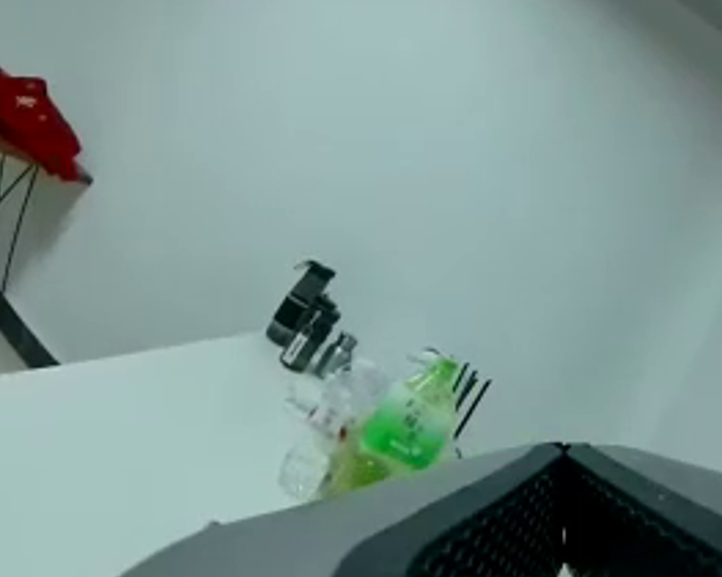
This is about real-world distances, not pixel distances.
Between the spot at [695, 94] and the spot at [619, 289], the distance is 86.4 cm.
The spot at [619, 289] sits 117.9 cm from the camera.
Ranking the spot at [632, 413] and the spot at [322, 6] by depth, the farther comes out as the spot at [322, 6].
